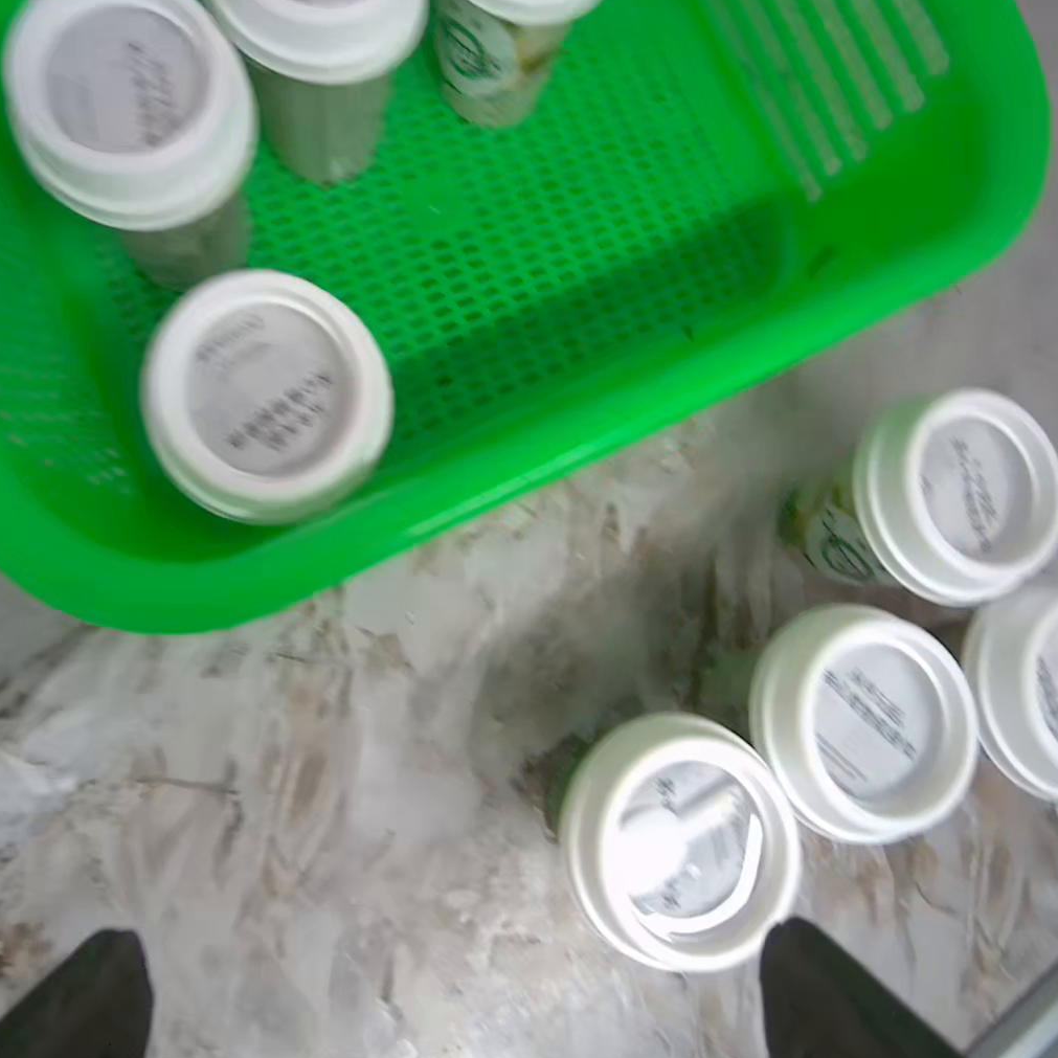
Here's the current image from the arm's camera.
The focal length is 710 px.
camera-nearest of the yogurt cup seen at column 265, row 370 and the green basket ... the yogurt cup
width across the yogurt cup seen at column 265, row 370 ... 2.8 inches
